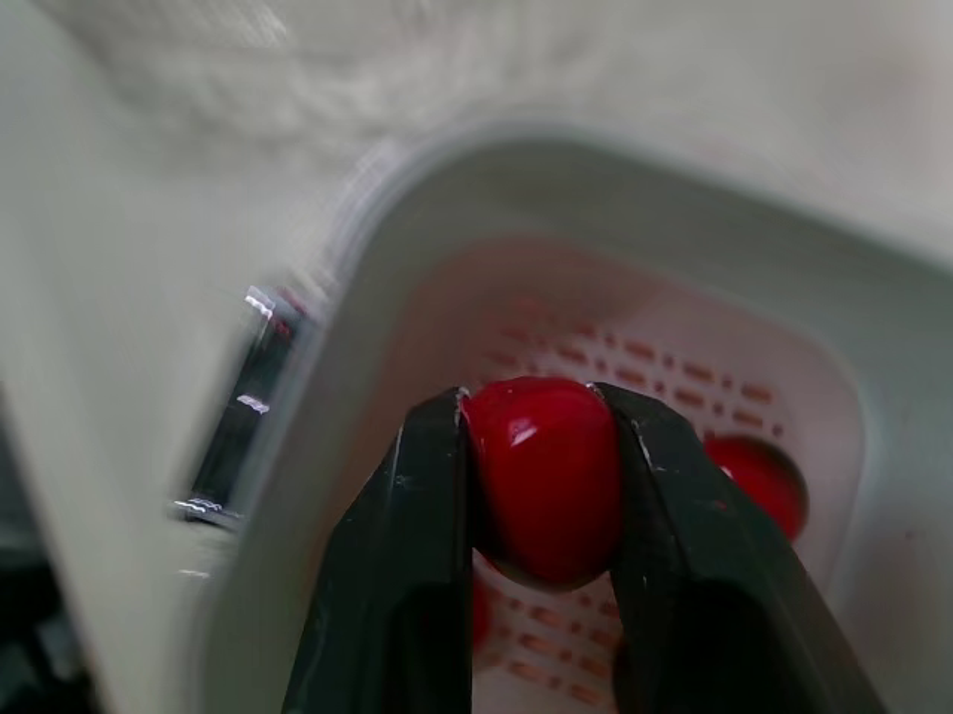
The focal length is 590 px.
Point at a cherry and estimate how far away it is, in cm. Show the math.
Position in the image: (544, 438)
Edge pixels: (536, 379), (555, 587)
Size in pixels = √((555 − 536)² + (587 − 379)²) = 209 px
True size ≈ 2.8 cm
Distance = focal length × true size ÷ size in pixels = 590 × 2.8 ÷ 209 = 7.9 cm
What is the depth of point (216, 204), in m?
0.19
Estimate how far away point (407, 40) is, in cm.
18.8
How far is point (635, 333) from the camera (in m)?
0.16
